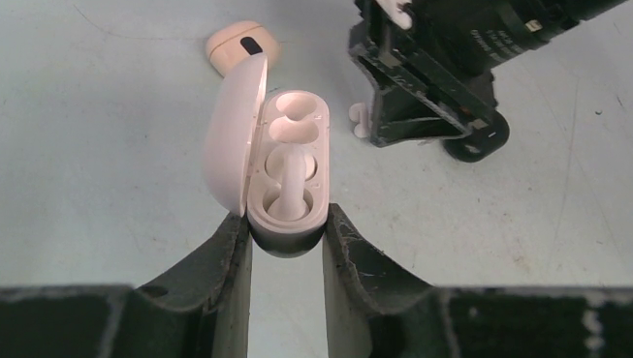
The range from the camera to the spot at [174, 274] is 85 mm.
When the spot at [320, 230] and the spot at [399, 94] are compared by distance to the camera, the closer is the spot at [320, 230].
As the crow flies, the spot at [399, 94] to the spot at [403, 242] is 113 mm.
